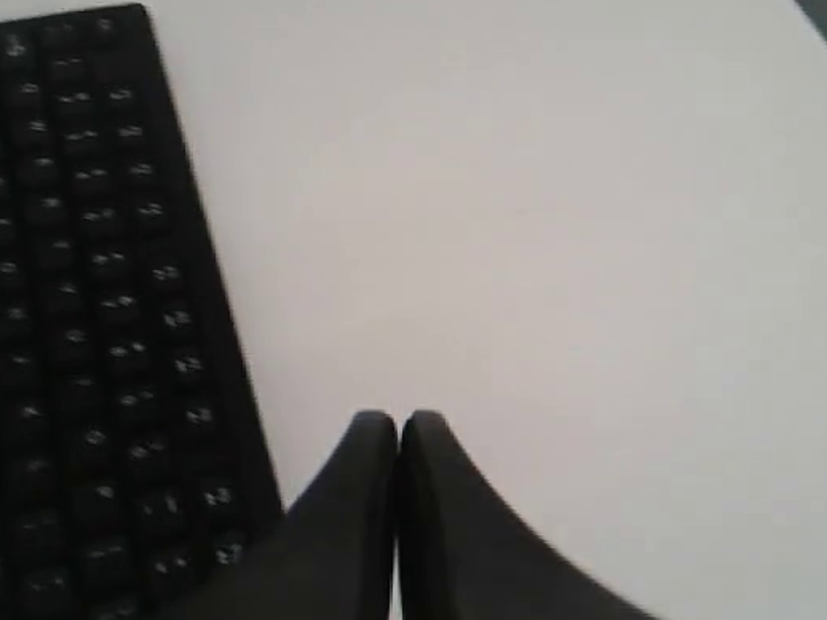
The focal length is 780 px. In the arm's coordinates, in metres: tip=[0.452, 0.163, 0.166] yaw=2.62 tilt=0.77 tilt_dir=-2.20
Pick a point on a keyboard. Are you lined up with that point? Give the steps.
Keyboard: at (37, 339)
Where the gripper would land if lowered vertically: (325, 581)
Gap right in the picture ≈ -0.109 m
Gap up in the picture ≈ 0.079 m
Picture right, in the arm's axes = (cos(yaw), sin(yaw)) = (cos(2.62), sin(2.62)) = (-0.867, 0.498)
Picture up, in the arm's axes = (-sin(yaw), cos(yaw)) = (-0.498, -0.867)
Move = gap right * picture right + gap up * picture up = -0.109 * (-0.867, 0.498) + 0.079 * (-0.498, -0.867) = (0.055, -0.123) m
New position = tip + move = (0.452, 0.163) + (0.055, -0.123) = (0.507, 0.040) m
Length of the move = sqrt(0.055^2 + (-0.123)^2) = 0.135 m
Lined up (within 0.02 m)? 0.135 >= 0.02, so no
